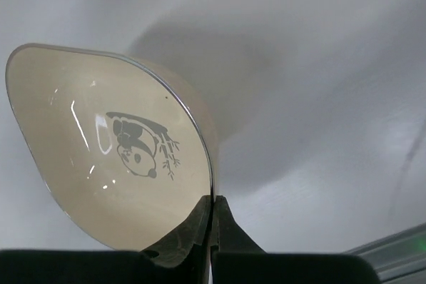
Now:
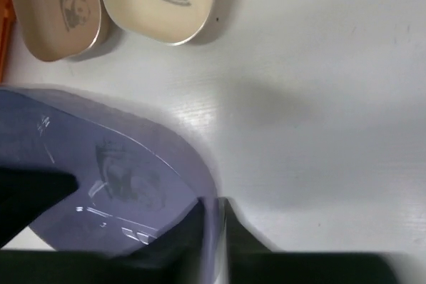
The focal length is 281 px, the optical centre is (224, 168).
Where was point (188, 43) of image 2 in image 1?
out of view
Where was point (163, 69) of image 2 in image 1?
out of view
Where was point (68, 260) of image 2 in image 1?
on the gripper
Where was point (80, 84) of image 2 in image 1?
out of view
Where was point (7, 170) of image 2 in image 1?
moved
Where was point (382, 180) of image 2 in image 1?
[240, 84]
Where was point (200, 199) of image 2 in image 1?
on the gripper
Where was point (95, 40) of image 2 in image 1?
out of view
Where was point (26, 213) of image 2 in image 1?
moved
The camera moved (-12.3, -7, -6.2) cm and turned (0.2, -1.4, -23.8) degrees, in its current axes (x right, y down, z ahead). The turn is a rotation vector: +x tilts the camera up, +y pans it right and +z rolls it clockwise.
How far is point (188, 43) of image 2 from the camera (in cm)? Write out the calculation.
Same point in image 1: out of view, so can't triangulate
Depth by eye ≈ 33.5 cm
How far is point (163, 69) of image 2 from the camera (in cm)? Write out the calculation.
Same point in image 1: out of view, so can't triangulate
Depth by eye ≈ 35.5 cm
